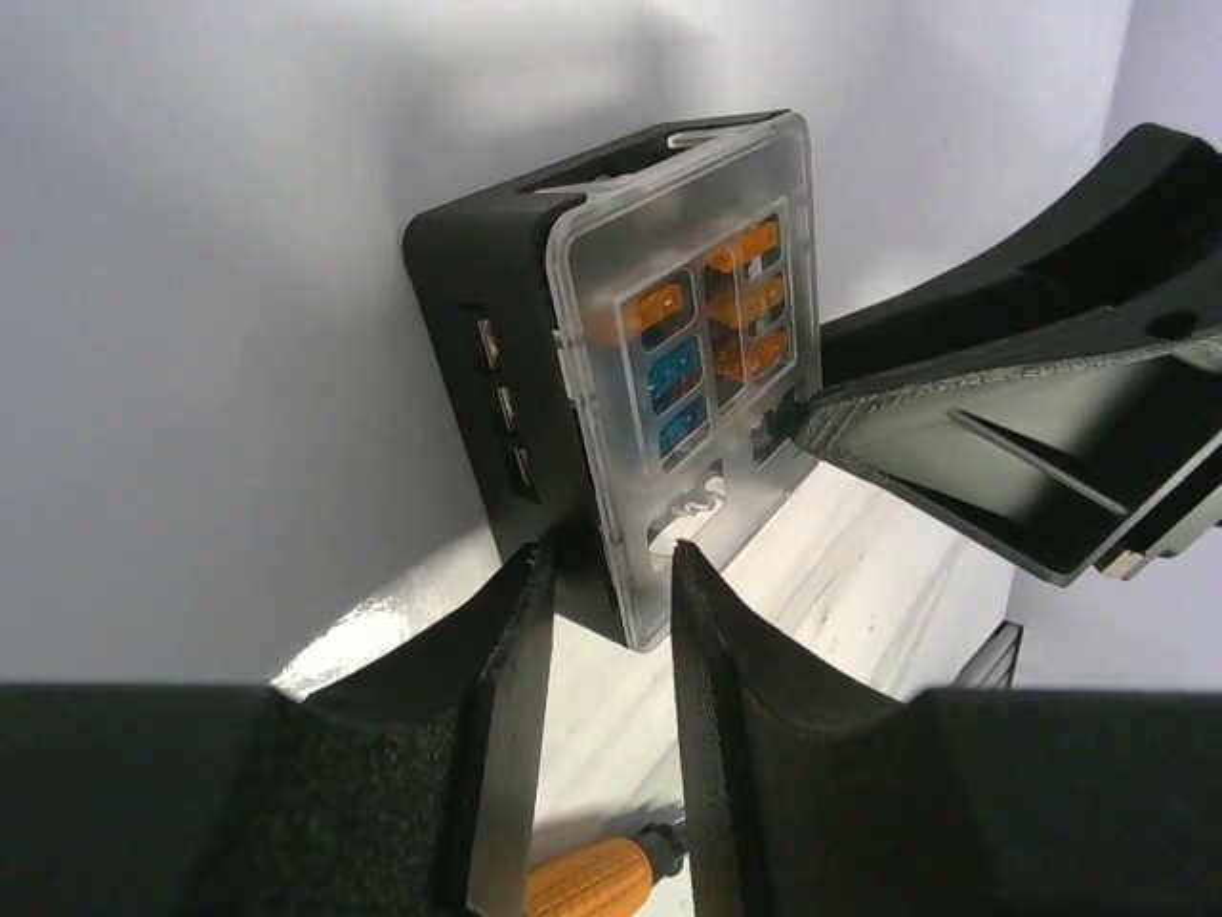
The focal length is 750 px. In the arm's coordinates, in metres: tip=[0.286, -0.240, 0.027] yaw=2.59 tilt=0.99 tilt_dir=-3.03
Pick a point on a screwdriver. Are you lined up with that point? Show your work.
Screwdriver: pixel (608, 877)
Where the gripper would land if lowered vertically: (579, 551)
Offset right in the picture ≈ 0.013 m
Offset up in the picture ≈ -0.102 m
Picture right, in the arm's axes = (cos(yaw), sin(yaw)) = (cos(2.59), sin(2.59)) = (-0.852, 0.524)
Picture up, in the arm's axes = (-sin(yaw), cos(yaw)) = (-0.524, -0.852)
Move = offset right * picture right + offset up * picture up = 0.013 * (-0.852, 0.524) + (-0.102) * (-0.524, -0.852) = (0.042, 0.094) m
Target = tip + move = (0.286, -0.240) + (0.042, 0.094) = (0.328, -0.146) m
Length of the move = sqrt(0.042^2 + 0.094^2) = 0.103 m
Lined up (within 0.02 m)? 0.103 >= 0.02, so no
